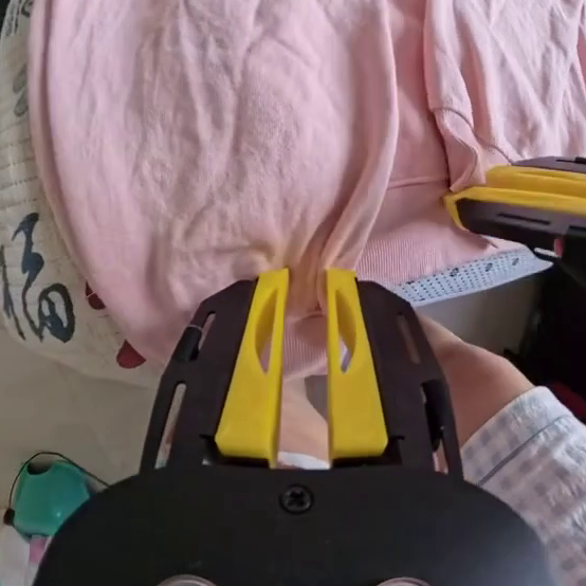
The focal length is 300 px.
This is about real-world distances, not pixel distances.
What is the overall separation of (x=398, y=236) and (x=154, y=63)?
0.205 meters

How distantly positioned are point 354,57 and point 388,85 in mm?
30

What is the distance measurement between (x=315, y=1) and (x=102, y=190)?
0.180m

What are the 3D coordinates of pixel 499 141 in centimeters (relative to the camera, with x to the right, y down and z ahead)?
(18.4, -13.2, 20.2)

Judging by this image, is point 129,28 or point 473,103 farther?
point 473,103

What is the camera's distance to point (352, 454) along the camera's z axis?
64 mm

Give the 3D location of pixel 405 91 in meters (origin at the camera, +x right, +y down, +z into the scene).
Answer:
(0.081, -0.144, 0.173)

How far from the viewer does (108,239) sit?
0.499 ft

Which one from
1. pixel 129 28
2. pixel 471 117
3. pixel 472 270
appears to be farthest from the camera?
pixel 472 270

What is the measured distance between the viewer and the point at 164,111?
0.138 metres

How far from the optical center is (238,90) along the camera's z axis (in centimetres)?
14.1

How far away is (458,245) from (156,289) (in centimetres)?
24.0

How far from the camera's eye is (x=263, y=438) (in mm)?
66

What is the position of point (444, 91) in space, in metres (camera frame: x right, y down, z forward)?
(0.114, -0.150, 0.173)

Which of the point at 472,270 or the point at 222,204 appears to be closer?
the point at 222,204

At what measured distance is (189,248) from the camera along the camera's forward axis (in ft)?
0.533

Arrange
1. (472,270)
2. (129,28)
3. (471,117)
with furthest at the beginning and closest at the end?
1. (472,270)
2. (471,117)
3. (129,28)

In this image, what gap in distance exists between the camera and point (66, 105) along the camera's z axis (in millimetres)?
122

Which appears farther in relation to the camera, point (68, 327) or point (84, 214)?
point (68, 327)

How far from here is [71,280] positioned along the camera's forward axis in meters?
0.175

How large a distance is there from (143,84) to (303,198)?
0.118m

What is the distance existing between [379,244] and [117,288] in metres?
0.181

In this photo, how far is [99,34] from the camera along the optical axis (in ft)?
0.389
